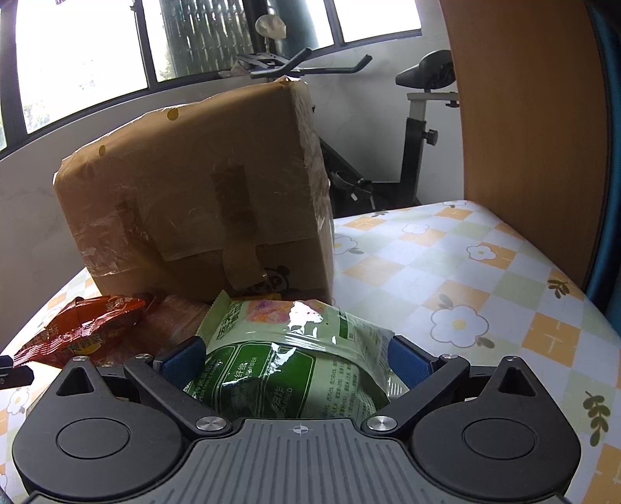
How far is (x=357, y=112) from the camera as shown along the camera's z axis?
1.173 m

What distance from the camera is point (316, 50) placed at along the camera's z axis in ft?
4.056

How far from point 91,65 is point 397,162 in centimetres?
156.3

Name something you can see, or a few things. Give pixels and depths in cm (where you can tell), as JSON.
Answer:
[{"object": "exercise bike", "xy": [419, 128], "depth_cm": 77.7}, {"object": "wooden panel", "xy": [524, 116]}, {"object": "cardboard box", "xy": [194, 194], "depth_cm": 22.5}, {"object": "orange bag", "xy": [82, 329]}, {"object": "green bag", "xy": [295, 341], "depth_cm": 12.3}]

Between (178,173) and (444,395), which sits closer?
(444,395)

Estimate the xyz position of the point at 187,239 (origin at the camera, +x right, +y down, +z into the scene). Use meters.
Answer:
(-0.100, -0.027, 0.248)

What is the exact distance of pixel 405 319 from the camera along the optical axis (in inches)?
10.09

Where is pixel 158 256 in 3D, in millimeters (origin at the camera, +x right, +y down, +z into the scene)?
(-137, -13, 262)

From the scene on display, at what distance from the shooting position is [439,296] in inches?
10.65

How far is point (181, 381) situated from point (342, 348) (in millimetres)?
69

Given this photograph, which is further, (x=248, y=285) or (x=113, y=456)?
(x=248, y=285)

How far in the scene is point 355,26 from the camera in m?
1.038

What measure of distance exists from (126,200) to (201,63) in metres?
1.597

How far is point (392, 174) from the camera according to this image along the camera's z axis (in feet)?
3.987

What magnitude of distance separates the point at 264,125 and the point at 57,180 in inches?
9.83

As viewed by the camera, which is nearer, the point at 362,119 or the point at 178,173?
the point at 178,173

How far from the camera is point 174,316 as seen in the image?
24.1cm

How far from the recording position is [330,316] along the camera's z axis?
0.143 meters
